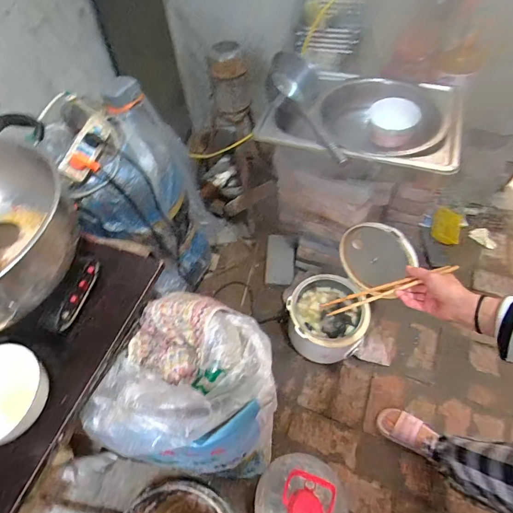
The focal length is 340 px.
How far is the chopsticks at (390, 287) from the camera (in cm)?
62.4
